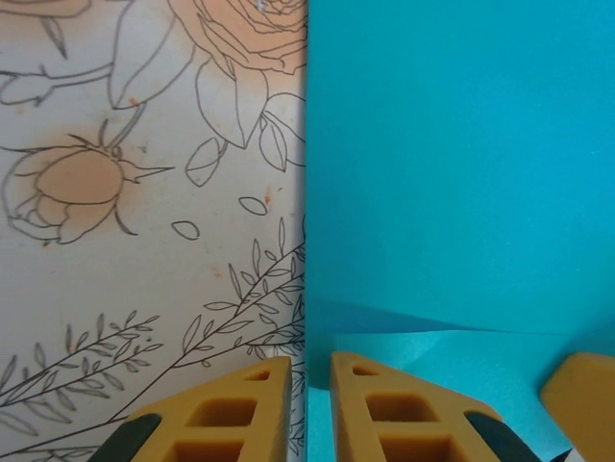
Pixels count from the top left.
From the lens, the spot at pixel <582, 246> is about 141 millimetres away.
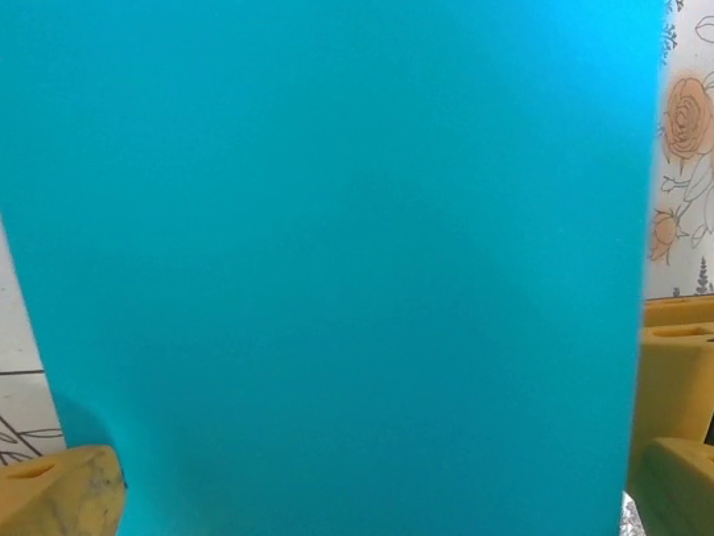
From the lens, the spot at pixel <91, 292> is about 89 millimetres away.
